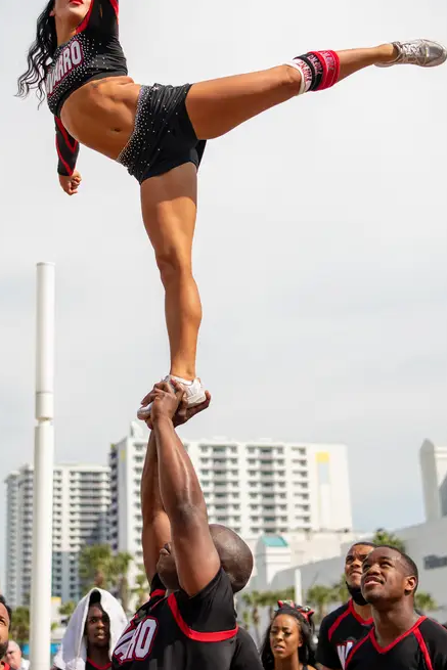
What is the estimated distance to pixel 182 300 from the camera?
184 inches

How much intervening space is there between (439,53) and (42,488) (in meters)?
6.24

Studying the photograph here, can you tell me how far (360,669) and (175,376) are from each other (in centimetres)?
226

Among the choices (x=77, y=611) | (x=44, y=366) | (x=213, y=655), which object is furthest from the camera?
(x=44, y=366)

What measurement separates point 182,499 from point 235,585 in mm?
630

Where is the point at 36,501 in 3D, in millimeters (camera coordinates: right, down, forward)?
(-1889, 1675, 10029)

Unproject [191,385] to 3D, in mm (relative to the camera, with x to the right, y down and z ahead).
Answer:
(-146, 228, 4547)

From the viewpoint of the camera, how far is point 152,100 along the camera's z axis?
483 centimetres

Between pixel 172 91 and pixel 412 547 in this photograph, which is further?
pixel 412 547

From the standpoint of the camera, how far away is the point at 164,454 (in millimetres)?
4001

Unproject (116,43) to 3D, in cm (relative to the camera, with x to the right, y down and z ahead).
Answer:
(-55, -150, 498)

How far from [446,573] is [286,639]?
51.3 m

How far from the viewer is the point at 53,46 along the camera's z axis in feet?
18.1

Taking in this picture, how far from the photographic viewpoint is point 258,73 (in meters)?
4.86

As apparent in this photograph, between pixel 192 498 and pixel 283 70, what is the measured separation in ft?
7.29

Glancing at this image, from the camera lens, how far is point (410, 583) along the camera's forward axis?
5.81 meters

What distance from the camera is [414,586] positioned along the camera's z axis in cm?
586

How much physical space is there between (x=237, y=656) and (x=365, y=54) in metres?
3.07

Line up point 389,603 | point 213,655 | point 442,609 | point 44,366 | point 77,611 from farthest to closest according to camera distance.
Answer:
point 442,609 → point 44,366 → point 77,611 → point 389,603 → point 213,655

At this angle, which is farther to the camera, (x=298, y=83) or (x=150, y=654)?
(x=298, y=83)

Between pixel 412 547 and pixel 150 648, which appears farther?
pixel 412 547

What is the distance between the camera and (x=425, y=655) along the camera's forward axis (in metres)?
5.45

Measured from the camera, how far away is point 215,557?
3917 millimetres
